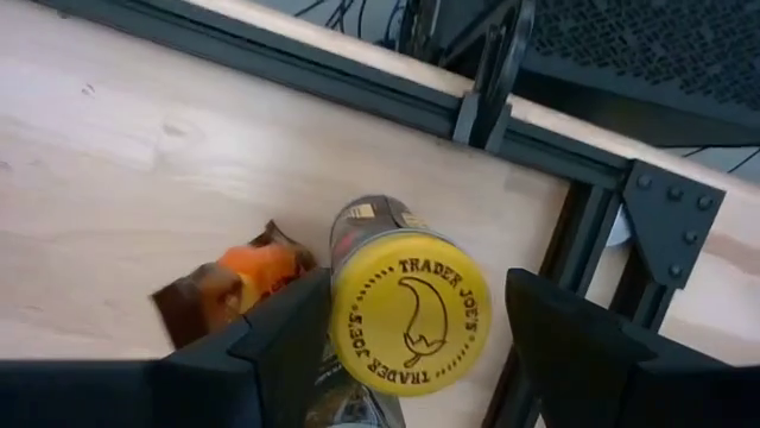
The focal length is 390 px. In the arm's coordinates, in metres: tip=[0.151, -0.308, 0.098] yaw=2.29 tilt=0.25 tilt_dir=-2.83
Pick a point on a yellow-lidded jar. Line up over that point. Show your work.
Yellow-lidded jar: pixel (410, 312)
Going straight down, the gripper lands at: (418, 280)
Offset right in the picture ≈ -0.004 m
Offset up in the picture ≈ -0.006 m
Picture right, in the arm's axes = (cos(yaw), sin(yaw)) = (cos(2.29), sin(2.29)) = (-0.659, 0.752)
Picture up, in the arm's axes = (-sin(yaw), cos(yaw)) = (-0.752, -0.659)
Move = offset right × picture right + offset up × picture up = -0.004 × (-0.659, 0.752) + (-0.006) × (-0.752, -0.659) = (0.007, 0.001) m
New position = tip + move = (0.151, -0.308) + (0.007, 0.001) = (0.158, -0.307) m
Length of the move = √(0.007² + 0.001²) = 0.007 m
Lined up already (within 0.02 m)? 0.007 < 0.02, so yes
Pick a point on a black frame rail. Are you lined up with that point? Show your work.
Black frame rail: pixel (356, 89)
Going straight down, the gripper lands at: (418, 280)
Offset right in the picture ≈ -0.014 m
Offset up in the picture ≈ 0.068 m
Picture right, in the arm's axes = (cos(yaw), sin(yaw)) = (cos(2.29), sin(2.29)) = (-0.659, 0.752)
Picture up, in the arm's axes = (-sin(yaw), cos(yaw)) = (-0.752, -0.659)
Move = offset right × picture right + offset up × picture up = -0.014 × (-0.659, 0.752) + 0.068 × (-0.752, -0.659) = (-0.042, -0.055) m
New position = tip + move = (0.151, -0.308) + (-0.042, -0.055) = (0.109, -0.363) m
Length of the move = √((-0.042)² + (-0.055)²) = 0.069 m
Lined up (within 0.02 m)? 0.069 ≥ 0.02, so no
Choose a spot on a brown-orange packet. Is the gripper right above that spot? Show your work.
Brown-orange packet: pixel (232, 283)
Going straight down, the gripper lands at: (418, 280)
Offset right in the picture ≈ -0.054 m
Offset up in the picture ≈ -0.003 m
Picture right, in the arm's axes = (cos(yaw), sin(yaw)) = (cos(2.29), sin(2.29)) = (-0.659, 0.752)
Picture up, in the arm's axes = (-sin(yaw), cos(yaw)) = (-0.752, -0.659)
Move = offset right × picture right + offset up × picture up = -0.054 × (-0.659, 0.752) + (-0.003) × (-0.752, -0.659) = (0.038, -0.039) m
New position = tip + move = (0.151, -0.308) + (0.038, -0.039) = (0.189, -0.347) m
Length of the move = √(0.038² + (-0.039)²) = 0.054 m
Lined up (within 0.02 m)? 0.054 ≥ 0.02, so no
